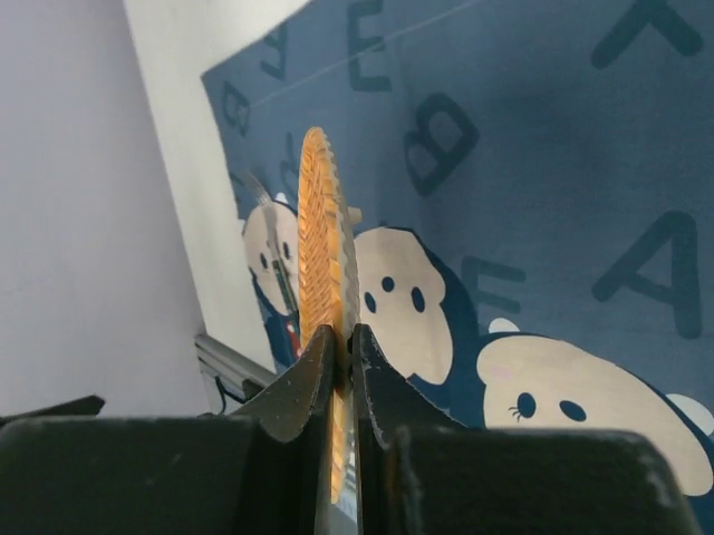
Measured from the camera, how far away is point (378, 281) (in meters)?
0.365

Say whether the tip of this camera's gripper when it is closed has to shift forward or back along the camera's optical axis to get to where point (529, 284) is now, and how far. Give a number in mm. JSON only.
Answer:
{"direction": "forward", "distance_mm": 111}

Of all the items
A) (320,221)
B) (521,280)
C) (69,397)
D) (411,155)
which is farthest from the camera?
(69,397)

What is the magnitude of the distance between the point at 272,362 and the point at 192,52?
39.3 centimetres

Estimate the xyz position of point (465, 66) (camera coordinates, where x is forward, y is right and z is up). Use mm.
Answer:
(251, 63, 118)

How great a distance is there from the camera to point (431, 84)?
27.2 centimetres

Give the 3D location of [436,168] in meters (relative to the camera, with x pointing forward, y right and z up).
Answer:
(0.287, 0.053, 0.067)

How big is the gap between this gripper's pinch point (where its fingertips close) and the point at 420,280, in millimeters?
186

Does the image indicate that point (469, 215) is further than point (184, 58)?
No

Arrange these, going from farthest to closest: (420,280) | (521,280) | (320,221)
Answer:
(420,280), (521,280), (320,221)

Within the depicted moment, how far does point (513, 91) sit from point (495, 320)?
139 mm

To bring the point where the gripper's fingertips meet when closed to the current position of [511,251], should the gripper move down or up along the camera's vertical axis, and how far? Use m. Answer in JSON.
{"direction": "up", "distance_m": 0.032}

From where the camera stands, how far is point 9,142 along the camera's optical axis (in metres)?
0.612

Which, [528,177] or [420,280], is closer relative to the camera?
[528,177]

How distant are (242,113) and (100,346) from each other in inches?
19.91

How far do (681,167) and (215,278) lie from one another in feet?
1.921

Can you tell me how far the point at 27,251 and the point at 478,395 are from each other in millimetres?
675

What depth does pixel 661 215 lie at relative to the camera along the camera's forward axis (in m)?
0.200

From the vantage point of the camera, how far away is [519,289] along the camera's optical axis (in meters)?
0.266

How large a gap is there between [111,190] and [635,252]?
737mm

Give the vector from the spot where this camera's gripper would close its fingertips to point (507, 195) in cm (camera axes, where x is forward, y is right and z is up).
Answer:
(10.6, 9.2, 6.4)

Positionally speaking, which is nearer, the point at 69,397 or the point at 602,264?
the point at 602,264

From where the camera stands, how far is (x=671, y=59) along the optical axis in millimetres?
181

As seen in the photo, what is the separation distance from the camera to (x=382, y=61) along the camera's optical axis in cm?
29.6

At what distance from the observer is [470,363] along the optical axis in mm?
314

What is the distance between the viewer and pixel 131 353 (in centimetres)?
76.2

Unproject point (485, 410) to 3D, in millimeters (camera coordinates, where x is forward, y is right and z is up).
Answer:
(316, 94, -101)
